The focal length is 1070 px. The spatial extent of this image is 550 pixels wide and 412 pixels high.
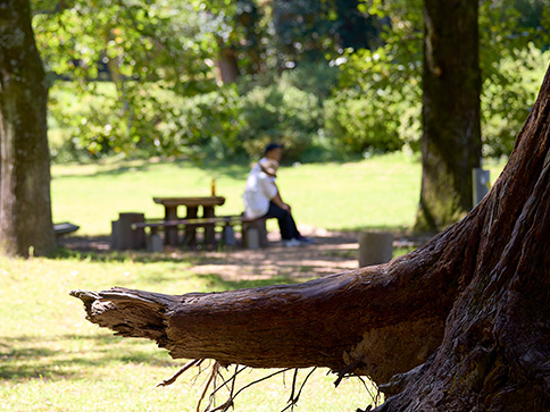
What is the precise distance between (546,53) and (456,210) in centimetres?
1690

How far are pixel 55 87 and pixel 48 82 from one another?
16.5 feet

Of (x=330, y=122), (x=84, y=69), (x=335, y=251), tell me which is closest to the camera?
(x=335, y=251)

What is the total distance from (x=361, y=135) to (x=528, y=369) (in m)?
28.2

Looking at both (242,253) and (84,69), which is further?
(84,69)

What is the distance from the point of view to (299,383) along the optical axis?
28.2 ft

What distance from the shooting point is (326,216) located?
2065cm

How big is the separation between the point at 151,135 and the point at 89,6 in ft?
8.28

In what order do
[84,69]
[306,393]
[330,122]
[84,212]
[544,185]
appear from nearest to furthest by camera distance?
[544,185] < [306,393] < [84,69] < [84,212] < [330,122]

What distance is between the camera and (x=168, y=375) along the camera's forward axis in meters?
8.58

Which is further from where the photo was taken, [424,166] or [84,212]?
[84,212]

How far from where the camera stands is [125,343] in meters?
10.1

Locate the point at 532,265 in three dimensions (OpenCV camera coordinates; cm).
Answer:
(99, 23, 429)

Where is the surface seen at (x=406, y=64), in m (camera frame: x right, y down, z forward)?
(2.21, -2.41, 18.37)

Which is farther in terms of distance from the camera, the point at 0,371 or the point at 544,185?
the point at 0,371

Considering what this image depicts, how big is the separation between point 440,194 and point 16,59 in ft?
20.9

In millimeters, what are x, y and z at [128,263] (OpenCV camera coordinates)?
(-1848, 736, 13532)

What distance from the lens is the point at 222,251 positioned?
15.7m

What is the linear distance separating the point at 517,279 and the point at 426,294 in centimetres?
52

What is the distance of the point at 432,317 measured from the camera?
4730mm

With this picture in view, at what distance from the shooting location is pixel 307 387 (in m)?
8.36

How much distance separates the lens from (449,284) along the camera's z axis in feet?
15.4

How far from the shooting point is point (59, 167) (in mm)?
36351
